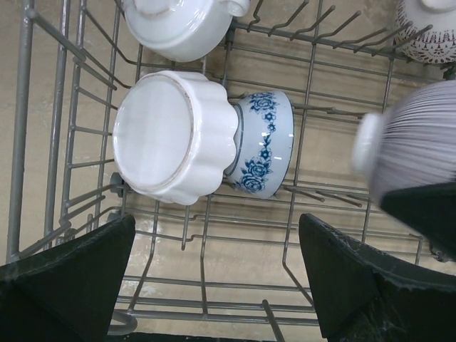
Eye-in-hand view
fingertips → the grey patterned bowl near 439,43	31 cm.
